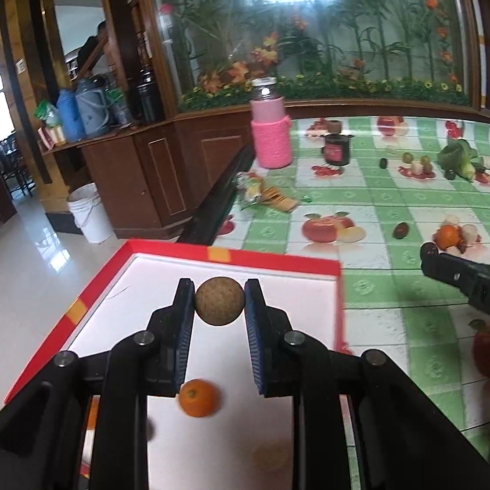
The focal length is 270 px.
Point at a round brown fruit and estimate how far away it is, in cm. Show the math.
Location: (220, 301)
Opposite edges: (219, 276), (219, 326)
Span in pixels = 326 - 276 = 50 px
Physical span: about 2.1 cm
Distance = focal length * physical span / span in pixels = 270 * 2.1 / 50 = 11.3 cm
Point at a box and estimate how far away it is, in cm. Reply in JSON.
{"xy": [235, 256], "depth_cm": 29.8}
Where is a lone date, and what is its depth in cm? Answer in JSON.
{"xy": [401, 230], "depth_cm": 29.5}
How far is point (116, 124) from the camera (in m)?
1.501
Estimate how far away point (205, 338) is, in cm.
23.4
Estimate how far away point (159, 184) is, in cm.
156.3
